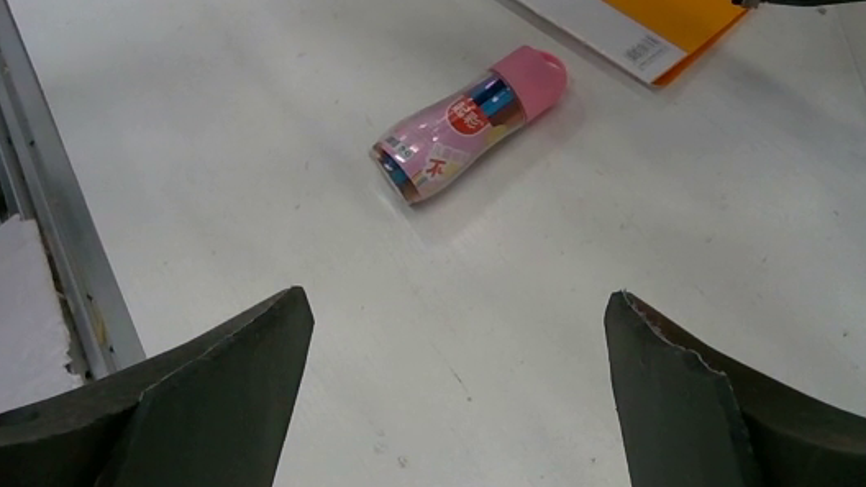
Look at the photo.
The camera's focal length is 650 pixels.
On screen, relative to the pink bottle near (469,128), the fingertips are lower.
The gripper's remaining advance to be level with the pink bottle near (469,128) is 214 millimeters.
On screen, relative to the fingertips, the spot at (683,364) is lower.
